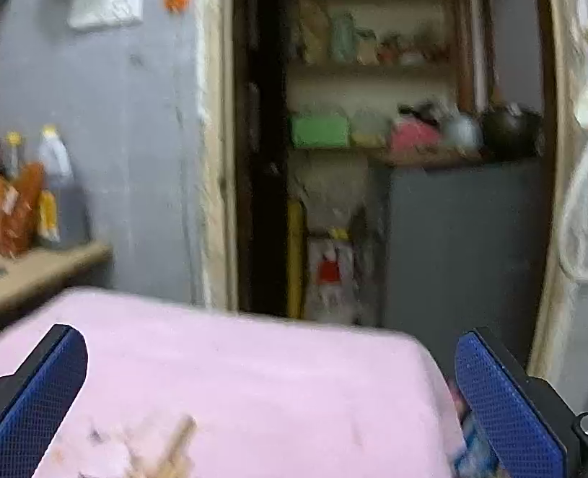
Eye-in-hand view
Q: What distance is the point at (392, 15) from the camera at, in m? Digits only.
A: 1.92
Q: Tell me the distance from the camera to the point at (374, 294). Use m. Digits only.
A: 1.43
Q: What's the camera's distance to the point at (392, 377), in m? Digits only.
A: 0.42
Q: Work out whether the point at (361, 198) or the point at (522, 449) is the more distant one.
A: point at (361, 198)
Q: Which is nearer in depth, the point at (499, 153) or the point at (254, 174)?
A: point at (499, 153)
